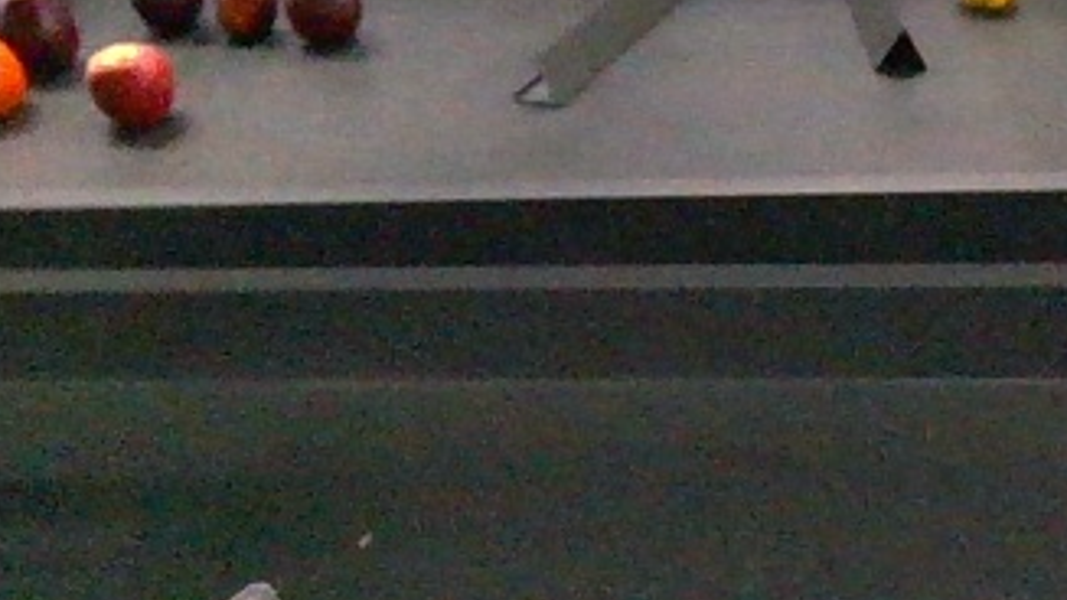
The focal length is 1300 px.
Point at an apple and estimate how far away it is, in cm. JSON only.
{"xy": [132, 76], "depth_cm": 114.6}
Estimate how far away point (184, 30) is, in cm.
137.6
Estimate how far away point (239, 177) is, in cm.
107.6
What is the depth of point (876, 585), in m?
0.680
